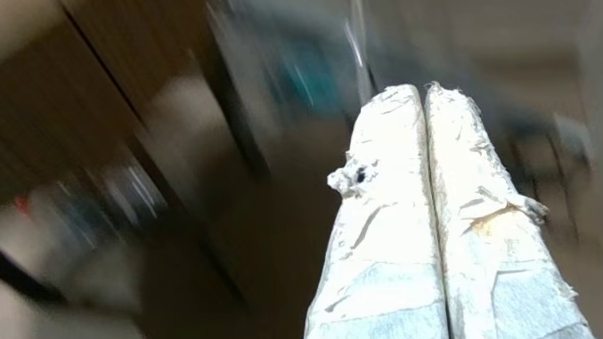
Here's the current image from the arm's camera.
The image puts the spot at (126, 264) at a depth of 891 mm.
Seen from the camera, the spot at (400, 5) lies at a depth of 851 mm.
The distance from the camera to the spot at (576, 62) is 911 mm.
